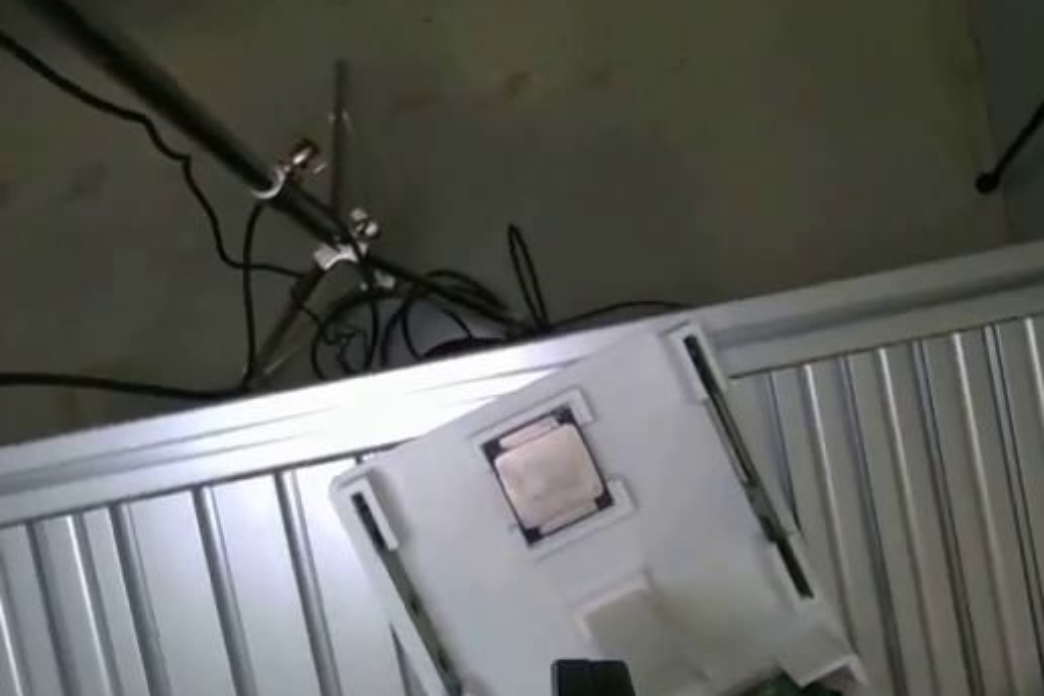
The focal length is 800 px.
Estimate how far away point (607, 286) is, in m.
1.250
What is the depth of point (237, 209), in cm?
121.9
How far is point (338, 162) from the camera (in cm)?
123.0
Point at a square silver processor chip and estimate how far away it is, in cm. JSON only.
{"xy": [549, 478], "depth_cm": 37.1}
